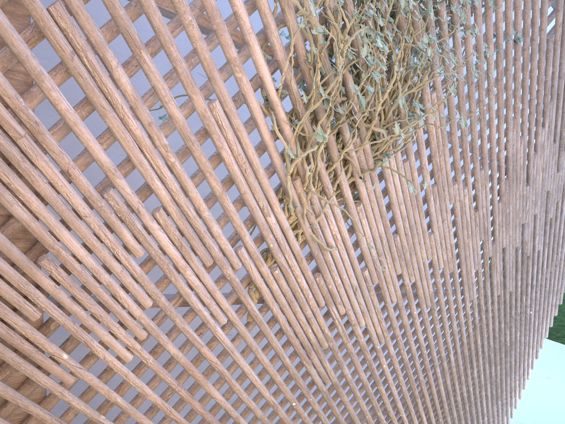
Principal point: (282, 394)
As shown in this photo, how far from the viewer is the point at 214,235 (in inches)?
56.0

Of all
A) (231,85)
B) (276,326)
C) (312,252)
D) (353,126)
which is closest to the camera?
(353,126)

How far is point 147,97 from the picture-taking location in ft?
3.88

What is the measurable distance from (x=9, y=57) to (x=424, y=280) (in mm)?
1959

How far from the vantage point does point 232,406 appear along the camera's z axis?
1894 mm

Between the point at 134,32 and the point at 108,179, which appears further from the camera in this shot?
the point at 108,179

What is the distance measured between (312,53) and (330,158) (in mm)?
331

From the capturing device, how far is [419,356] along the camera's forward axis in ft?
9.46

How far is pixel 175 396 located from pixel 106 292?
7.01 ft

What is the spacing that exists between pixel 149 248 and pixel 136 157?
0.76 feet

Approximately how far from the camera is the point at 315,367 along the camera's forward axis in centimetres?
207

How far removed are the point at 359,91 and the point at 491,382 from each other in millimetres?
2967

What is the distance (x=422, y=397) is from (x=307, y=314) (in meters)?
1.60

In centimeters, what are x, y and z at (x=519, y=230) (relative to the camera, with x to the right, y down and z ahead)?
(156, -108, 298)

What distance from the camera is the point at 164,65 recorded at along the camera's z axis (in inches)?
95.3

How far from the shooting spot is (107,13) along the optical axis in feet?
7.17

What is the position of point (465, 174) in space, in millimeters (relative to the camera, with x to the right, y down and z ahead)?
(921, -1106, 2285)

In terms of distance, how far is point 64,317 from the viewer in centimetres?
121

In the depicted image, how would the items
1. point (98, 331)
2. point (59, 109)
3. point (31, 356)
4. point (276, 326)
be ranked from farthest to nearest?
1. point (276, 326)
2. point (98, 331)
3. point (31, 356)
4. point (59, 109)

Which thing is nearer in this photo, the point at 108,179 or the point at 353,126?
the point at 108,179

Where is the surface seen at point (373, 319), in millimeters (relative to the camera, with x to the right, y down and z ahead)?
(448, -367, 2229)

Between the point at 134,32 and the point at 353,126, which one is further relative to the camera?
the point at 353,126

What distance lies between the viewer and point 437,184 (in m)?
2.14
